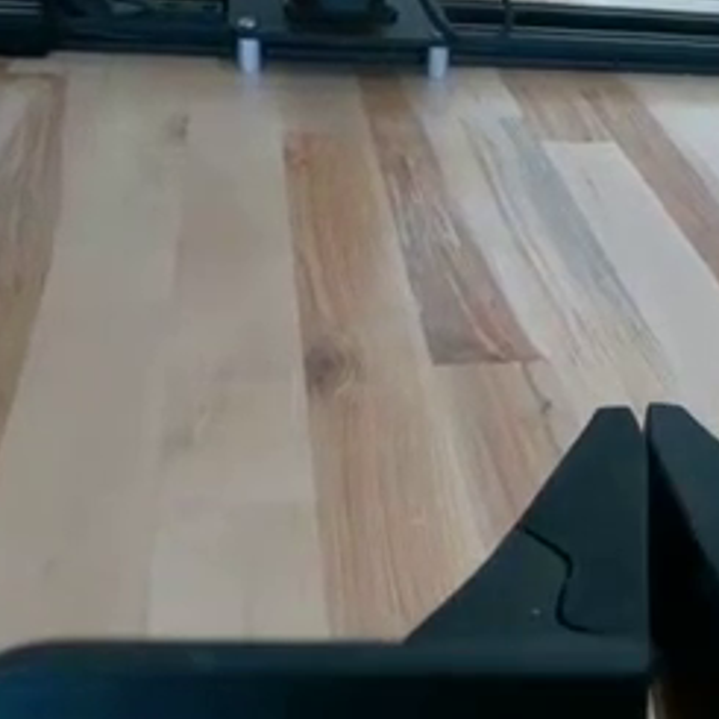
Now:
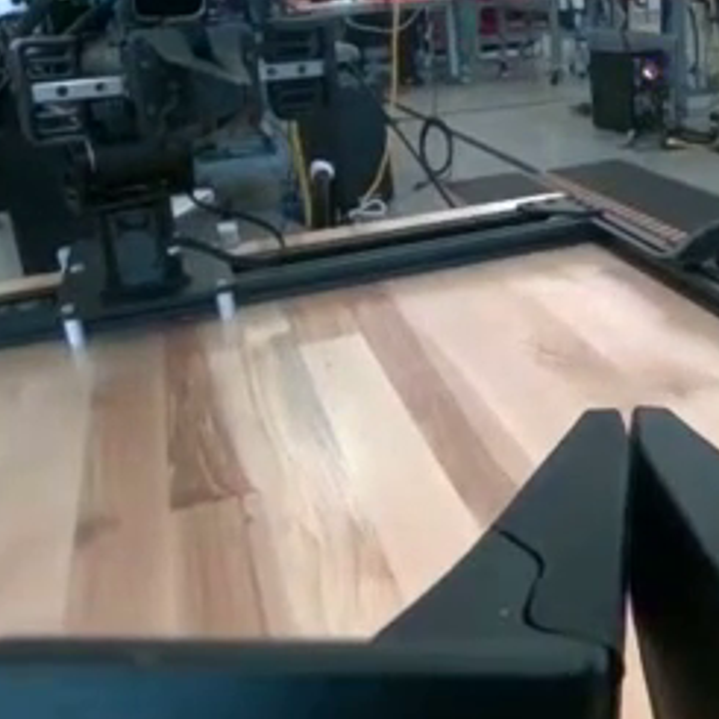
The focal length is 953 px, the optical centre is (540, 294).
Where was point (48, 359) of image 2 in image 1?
[216, 84]
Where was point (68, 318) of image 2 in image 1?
[246, 35]
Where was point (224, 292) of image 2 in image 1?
[440, 45]
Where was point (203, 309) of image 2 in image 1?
[406, 59]
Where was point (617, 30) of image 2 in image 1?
out of view
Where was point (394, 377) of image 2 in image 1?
[680, 219]
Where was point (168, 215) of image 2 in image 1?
out of view
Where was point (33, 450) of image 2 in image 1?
[222, 218]
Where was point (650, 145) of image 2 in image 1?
out of view
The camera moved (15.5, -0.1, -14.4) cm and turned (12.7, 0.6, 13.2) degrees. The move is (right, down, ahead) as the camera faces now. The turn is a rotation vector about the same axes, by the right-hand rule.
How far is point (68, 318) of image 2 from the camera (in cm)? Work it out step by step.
Match in image 1: (246, 35)
Lens distortion: small
Corrected for the turn = (246, 35) rotated by (-12.7, -0.6, -13.2) degrees = (217, 322)
Shift in x = 217 - 68 = 149 px
Pixels from centre = 217 - 540 = -323 px
Depth = (focal length * move right - pixels from centre * move ahead) / shift = (953 * 15.5 - (-323) * (-14.4)) / 149 = (14771.5 - 4651.2) / 149 = 10120.3 / 149 = 67.9 cm
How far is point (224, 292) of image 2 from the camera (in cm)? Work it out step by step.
Match in image 1: (440, 45)
Lens distortion: small
Corrected for the turn = (440, 45) rotated by (-12.7, -0.6, -13.2) degrees = (404, 289)
Shift in x = 404 - 224 = 180 px
Pixels from centre = 404 - 540 = -136 px
Depth = (focal length * move right - pixels from centre * move ahead) / shift = (953 * 15.5 - (-136) * (-14.4)) / 180 = (14771.5 - 1958.4) / 180 = 12813.1 / 180 = 71.2 cm
